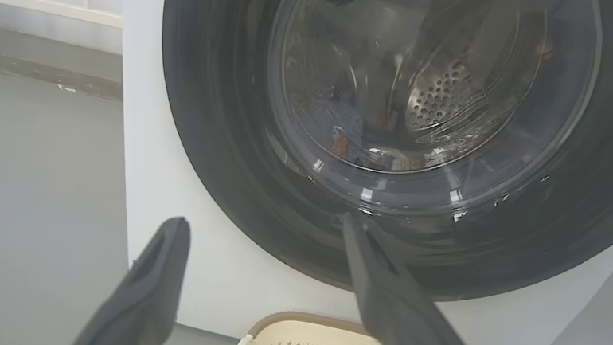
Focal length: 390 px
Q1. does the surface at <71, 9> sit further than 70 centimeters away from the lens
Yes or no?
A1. Yes.

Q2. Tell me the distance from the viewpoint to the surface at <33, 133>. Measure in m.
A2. Approximately 0.997 meters.

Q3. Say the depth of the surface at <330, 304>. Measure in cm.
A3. Approximately 53.4 centimeters.

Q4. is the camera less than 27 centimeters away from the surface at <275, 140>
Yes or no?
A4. No.

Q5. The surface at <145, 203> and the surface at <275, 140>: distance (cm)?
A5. Approximately 19.9 centimeters.

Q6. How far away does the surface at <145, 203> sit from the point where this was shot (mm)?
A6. Approximately 487 millimeters.

